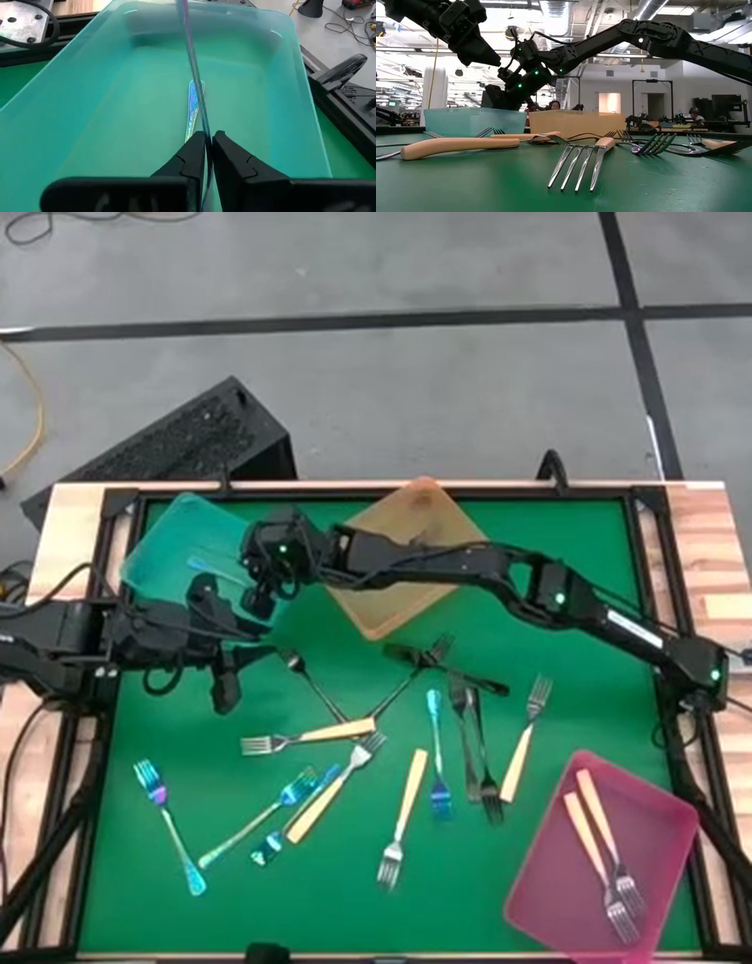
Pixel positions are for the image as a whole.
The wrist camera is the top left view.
depth order the surface at (135, 125) vs the surface at (165, 83) - farther = The surface at (165, 83).
additional distance the surface at (350, 38) beyond the surface at (31, 13) = 64 inches.
camera range to the surface at (265, 144) = 7 inches.
the iridescent blue utensil located at (194, 94) depth estimate = 8 inches.
dist the surface at (265, 144) to the iridescent blue utensil located at (194, 94) = 4 inches.
depth at the surface at (83, 109) = 7 inches.
the surface at (175, 111) depth from viewpoint = 8 inches.
